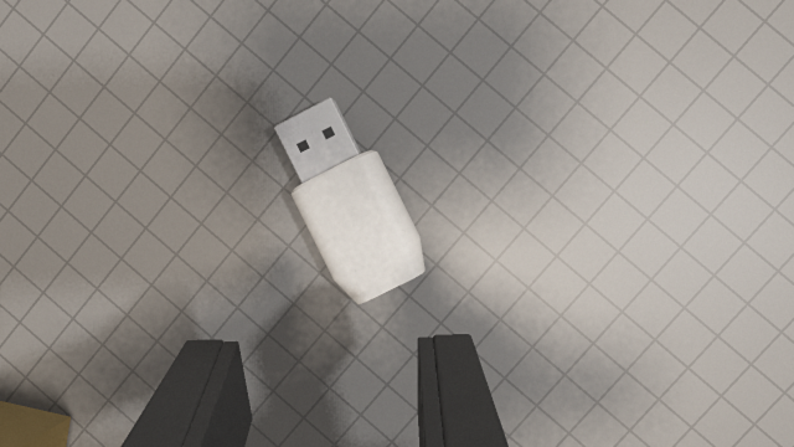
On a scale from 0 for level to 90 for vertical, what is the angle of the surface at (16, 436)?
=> approx. 90 degrees
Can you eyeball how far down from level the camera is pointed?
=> approx. 85 degrees
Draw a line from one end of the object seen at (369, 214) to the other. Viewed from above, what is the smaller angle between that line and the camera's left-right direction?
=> approx. 63 degrees
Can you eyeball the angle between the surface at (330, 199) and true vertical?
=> approx. 90 degrees
